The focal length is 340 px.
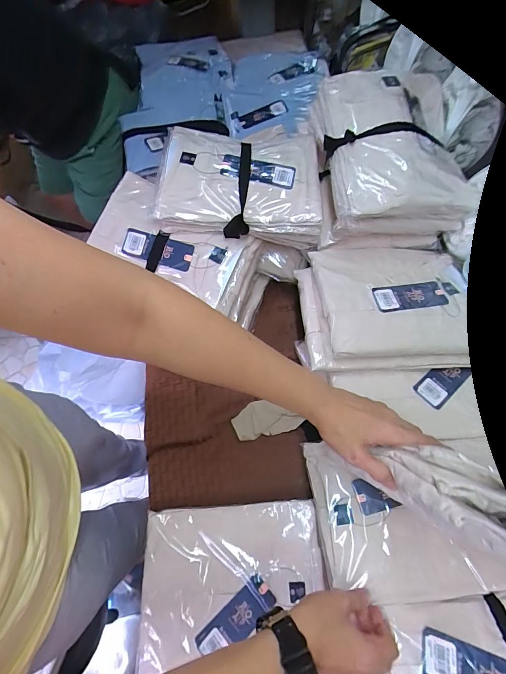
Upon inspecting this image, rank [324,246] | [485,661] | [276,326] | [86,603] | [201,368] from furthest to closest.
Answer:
[276,326]
[324,246]
[86,603]
[485,661]
[201,368]

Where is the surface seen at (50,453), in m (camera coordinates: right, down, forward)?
(-0.255, 0.146, 0.430)

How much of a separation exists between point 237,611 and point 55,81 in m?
1.081

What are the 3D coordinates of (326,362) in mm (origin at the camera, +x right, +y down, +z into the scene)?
(107, 38, 498)

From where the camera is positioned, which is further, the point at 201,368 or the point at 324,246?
the point at 324,246

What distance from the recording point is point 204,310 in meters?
0.318

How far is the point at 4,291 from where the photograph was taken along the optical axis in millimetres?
208

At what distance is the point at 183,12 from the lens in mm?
1108

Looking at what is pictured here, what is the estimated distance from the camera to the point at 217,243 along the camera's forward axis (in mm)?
567

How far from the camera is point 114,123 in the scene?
925mm

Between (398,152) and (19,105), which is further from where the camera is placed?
(19,105)

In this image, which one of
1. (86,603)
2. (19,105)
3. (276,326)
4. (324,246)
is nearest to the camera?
(86,603)

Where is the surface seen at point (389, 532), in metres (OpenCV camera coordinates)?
(0.184, 0.263, 0.462)

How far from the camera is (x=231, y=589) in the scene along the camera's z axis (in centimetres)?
49.8

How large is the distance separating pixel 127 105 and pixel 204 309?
0.903 meters

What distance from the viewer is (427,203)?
20.30 inches

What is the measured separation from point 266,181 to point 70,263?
16.22 inches

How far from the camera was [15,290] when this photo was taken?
212mm

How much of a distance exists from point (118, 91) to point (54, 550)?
1027 mm

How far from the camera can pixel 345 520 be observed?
1.554 feet

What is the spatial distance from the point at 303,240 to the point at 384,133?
0.652 feet

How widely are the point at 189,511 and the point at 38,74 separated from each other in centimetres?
96.5

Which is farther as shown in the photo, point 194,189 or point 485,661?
point 194,189
